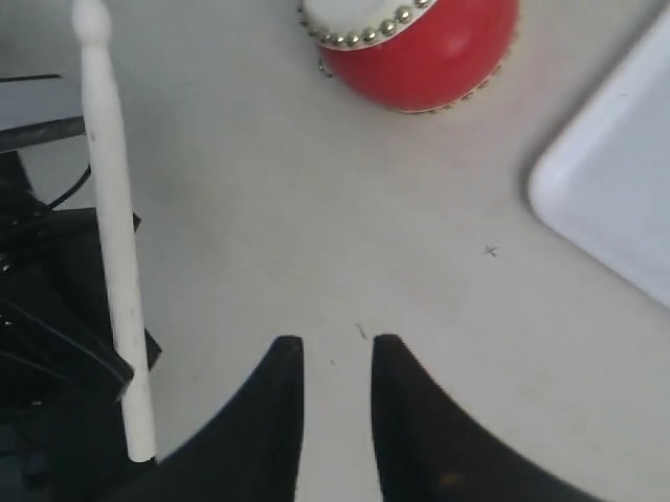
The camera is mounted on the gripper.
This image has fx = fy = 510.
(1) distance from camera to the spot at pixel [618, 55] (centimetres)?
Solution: 30.9
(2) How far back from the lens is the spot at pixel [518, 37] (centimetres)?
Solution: 35.4
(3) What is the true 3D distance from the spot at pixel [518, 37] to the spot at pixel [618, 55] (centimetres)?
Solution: 6.8
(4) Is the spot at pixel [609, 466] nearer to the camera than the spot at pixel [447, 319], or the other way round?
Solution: spot at pixel [609, 466]
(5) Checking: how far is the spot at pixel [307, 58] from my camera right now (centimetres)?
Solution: 47.8
